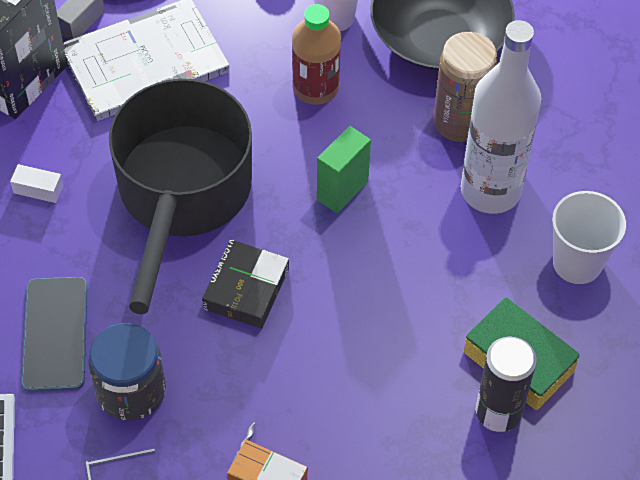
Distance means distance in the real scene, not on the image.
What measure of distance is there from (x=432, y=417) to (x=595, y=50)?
58.2 cm

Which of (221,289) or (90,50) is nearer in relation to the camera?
(221,289)

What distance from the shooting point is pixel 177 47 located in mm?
2049

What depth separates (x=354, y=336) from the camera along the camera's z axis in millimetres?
1841

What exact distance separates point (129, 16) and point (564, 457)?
32.43 inches

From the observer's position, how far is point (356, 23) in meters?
2.09

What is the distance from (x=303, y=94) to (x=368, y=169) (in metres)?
0.15

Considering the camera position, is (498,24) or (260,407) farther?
(498,24)

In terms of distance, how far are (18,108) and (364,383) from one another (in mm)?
575

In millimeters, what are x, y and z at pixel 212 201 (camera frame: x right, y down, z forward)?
(-127, -45, 1862)

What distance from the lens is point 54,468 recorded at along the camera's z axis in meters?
1.75

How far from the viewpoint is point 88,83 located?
2016 mm

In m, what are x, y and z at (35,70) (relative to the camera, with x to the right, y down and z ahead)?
(-0.358, -0.213, 1.984)

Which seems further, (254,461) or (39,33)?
(39,33)

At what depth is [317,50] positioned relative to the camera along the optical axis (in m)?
1.93

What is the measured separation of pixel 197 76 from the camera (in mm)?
2025

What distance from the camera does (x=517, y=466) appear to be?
1.75 meters
